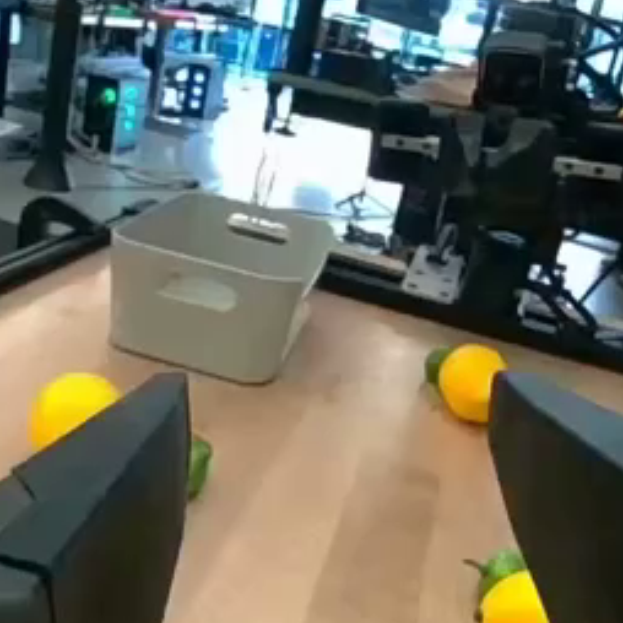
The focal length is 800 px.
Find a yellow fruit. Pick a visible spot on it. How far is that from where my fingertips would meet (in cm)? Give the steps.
Where the fingertips would meet: pixel (343, 423), depth ≈ 11.0 cm
Yellow fruit: pixel (74, 398), depth ≈ 39.7 cm
Forward = object depth - fingertip depth = 39.7 - 11.0 = 28.7 cm
Right of the fingertips ≈ -10.7 cm
Down from the fingertips ≈ 3.8 cm
Straight-line distance = √(forward² + right² + down²) = √(28.7² + (-10.7)² + 3.8²) = 30.9 cm
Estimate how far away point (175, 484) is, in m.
0.095
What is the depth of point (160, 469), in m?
0.087
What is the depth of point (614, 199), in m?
0.559
